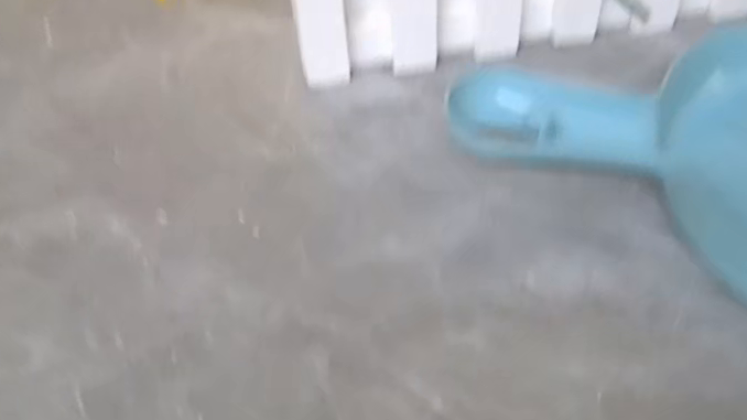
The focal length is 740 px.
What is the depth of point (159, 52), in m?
0.332
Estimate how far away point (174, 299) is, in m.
0.249
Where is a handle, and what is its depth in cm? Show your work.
Location: (521, 117)
Endpoints: (448, 108), (657, 131)
Apparent span = √((657 - 448)² + (131 - 108)²) = 210 px
Actual span ≈ 7.1 cm
Depth = focal length × actual span / apparent span = 740 × 7.1 / 210 = 25.0 cm
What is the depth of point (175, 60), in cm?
32.8
